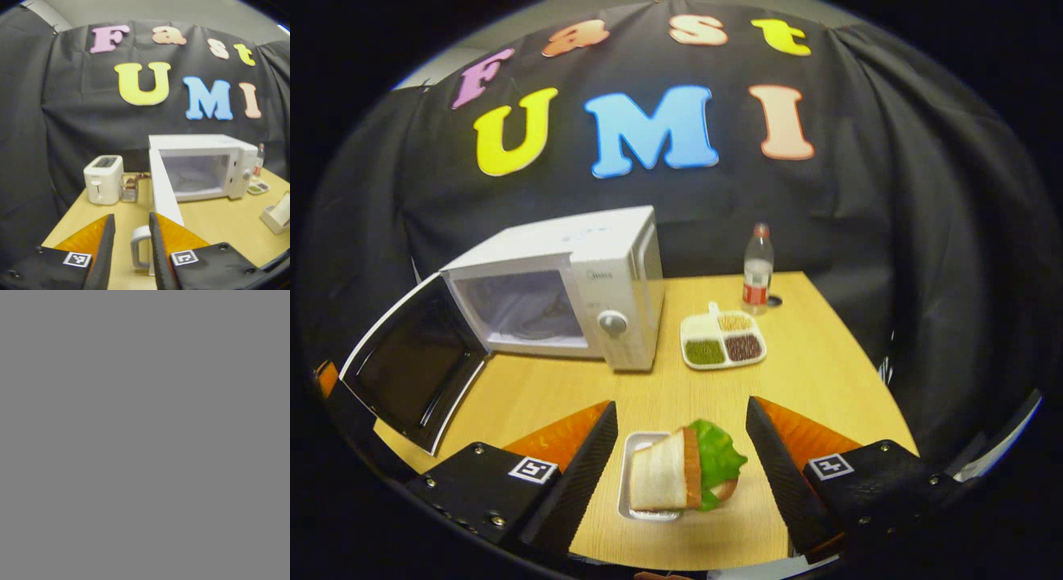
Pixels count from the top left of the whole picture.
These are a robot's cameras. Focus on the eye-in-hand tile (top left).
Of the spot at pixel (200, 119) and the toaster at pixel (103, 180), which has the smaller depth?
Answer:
the toaster at pixel (103, 180)
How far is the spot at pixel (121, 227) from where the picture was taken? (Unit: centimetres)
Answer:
41.6 centimetres
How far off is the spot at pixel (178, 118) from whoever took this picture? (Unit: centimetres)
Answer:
87.4 centimetres
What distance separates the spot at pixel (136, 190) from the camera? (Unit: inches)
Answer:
22.9 inches
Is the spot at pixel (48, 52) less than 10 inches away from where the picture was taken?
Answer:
no
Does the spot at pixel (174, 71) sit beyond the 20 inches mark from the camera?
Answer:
yes
